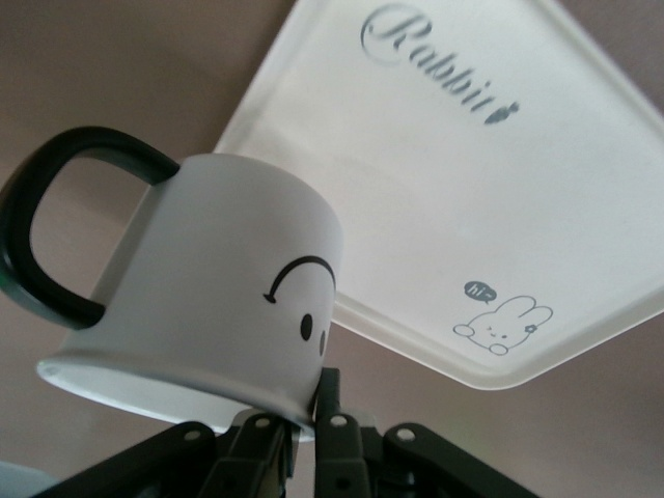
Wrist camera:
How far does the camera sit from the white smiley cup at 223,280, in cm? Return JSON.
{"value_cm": 11.7}
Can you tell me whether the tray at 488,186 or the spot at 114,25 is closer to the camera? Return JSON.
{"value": "spot at 114,25"}
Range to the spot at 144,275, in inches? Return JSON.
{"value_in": 4.6}
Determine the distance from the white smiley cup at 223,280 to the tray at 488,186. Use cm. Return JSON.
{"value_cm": 16.7}
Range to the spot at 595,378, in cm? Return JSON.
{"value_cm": 33.5}
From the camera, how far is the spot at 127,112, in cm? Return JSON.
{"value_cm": 20.9}
